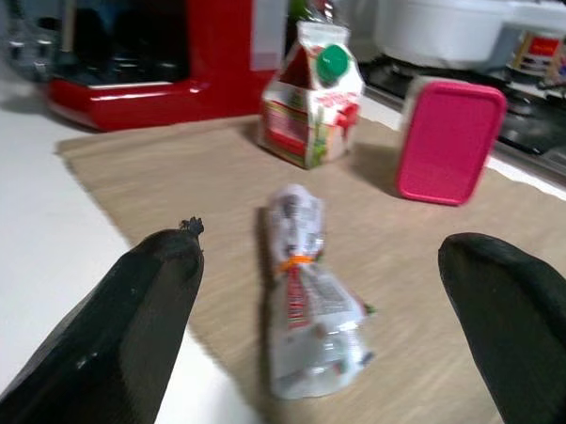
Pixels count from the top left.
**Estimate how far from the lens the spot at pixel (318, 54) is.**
The depth of the spot at pixel (318, 54) is 30.4 cm.

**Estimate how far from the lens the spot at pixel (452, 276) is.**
The depth of the spot at pixel (452, 276) is 9.5 cm.

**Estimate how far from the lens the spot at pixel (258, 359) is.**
The depth of the spot at pixel (258, 359) is 17.6 cm.

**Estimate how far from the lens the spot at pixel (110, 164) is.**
The depth of the spot at pixel (110, 164) is 31.1 cm.

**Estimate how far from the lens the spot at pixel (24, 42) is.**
The depth of the spot at pixel (24, 42) is 33.5 cm.

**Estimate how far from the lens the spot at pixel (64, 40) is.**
The depth of the spot at pixel (64, 40) is 33.1 cm.

